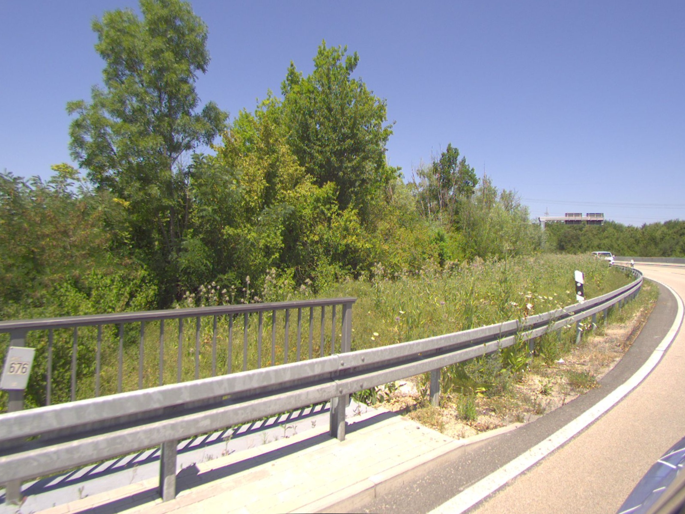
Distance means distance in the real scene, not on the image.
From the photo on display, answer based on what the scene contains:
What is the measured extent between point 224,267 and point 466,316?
6.86 meters

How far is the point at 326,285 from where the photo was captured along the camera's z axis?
50.2 ft

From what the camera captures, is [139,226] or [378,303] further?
[139,226]

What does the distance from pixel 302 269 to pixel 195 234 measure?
4443 millimetres

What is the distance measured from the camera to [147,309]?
9.78 metres

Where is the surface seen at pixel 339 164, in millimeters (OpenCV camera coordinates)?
(-111, -3511, 16727)

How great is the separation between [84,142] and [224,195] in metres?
3.29

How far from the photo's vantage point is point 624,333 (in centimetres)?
911

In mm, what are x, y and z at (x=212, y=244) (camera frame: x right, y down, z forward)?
(-3573, -329, 11633)

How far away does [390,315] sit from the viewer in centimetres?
861

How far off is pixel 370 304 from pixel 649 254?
9058cm

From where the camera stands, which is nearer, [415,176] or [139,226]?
[139,226]

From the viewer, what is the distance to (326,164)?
16.9 m

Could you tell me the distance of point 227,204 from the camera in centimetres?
1090

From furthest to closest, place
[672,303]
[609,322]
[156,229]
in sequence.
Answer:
1. [672,303]
2. [156,229]
3. [609,322]

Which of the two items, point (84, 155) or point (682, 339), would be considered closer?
point (682, 339)

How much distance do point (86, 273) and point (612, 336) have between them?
10868 millimetres

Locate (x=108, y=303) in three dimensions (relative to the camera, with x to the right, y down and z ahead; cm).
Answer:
(-461, 88, 827)

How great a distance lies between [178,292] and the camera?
35.8ft

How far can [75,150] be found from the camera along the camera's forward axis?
30.5 ft

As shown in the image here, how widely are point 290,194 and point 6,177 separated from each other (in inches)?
289

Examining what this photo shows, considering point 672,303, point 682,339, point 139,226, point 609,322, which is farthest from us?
point 672,303

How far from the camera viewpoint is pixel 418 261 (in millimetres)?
19757
